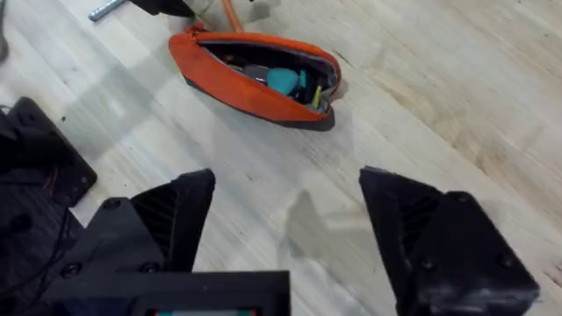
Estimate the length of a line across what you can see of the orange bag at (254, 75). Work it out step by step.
Actual size ~ 10.8 cm
Edge pixels: (236, 109), (276, 36)
Apparent size = sqrt((276 - 236)**2 + (109 - 36)**2) = 83 px
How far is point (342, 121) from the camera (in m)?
0.43
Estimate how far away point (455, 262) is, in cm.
10.8
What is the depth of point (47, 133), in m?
0.50
